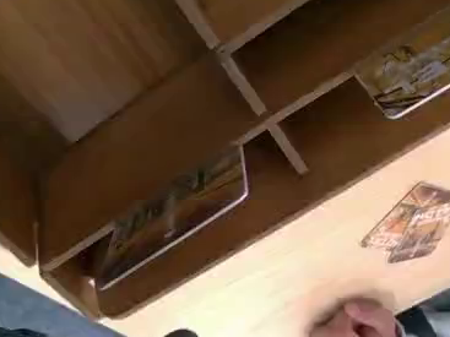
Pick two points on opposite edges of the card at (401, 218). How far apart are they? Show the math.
Physical span ≈ 8.5 cm
Edge pixels: (368, 247), (438, 188)
Span in the image = √((438 - 368)² + (247 - 188)²) = 92 px
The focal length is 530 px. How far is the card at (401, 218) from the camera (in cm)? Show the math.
Distance = focal length · physical span / span in the image = 530 · 8.5 / 92 = 49.0 cm
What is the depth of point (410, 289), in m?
0.620
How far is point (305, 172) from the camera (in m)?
0.193
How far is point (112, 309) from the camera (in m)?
0.207
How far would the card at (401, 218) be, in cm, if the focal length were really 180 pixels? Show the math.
Distance = focal length · physical span / span in the image = 180 · 8.5 / 92 = 16.6 cm
